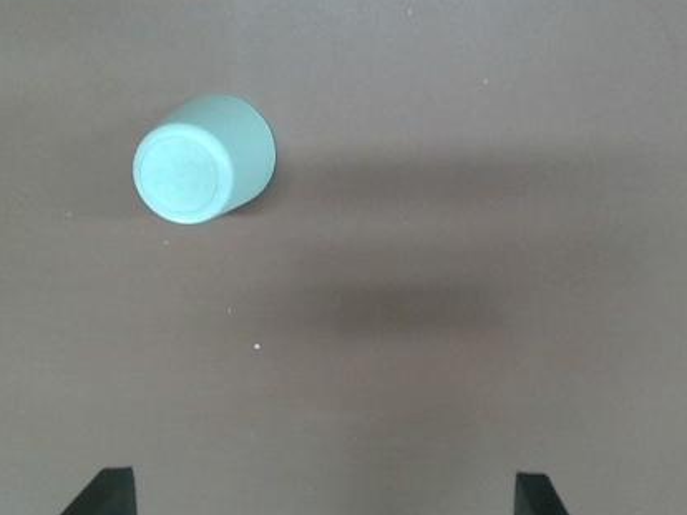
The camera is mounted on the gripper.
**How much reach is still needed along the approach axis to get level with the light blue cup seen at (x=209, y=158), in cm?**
19.6

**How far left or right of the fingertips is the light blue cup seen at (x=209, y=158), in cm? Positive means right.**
-7.6

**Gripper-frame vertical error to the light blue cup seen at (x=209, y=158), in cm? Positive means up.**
8.9

